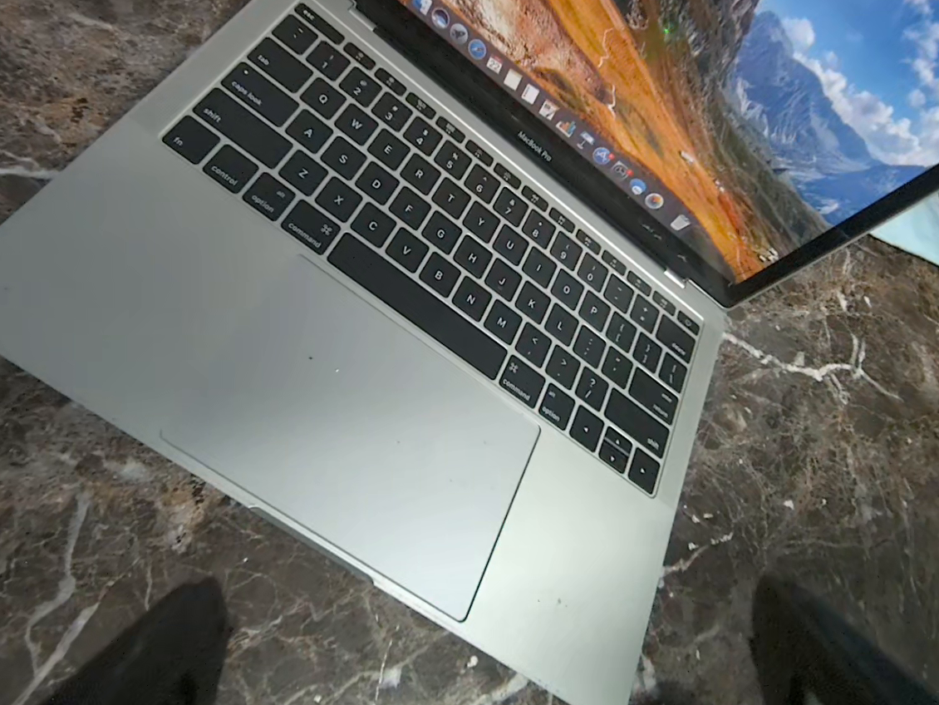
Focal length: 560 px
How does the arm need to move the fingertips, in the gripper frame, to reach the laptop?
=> 69 mm right, 66 mm up and 215 mm forward.
